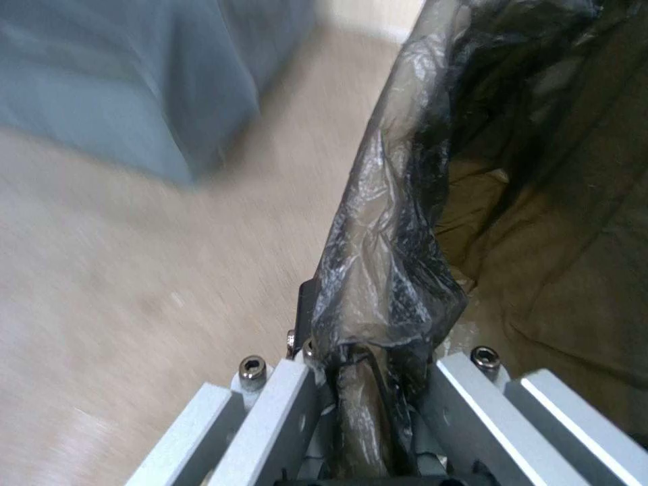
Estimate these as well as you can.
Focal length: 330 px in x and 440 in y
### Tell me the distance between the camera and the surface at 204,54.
around 48.6 centimeters

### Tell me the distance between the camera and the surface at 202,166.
around 63.8 centimeters

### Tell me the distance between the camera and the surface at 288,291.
around 52.9 centimeters

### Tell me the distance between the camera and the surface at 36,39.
around 53.7 centimeters

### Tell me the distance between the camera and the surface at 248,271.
around 54.7 centimeters

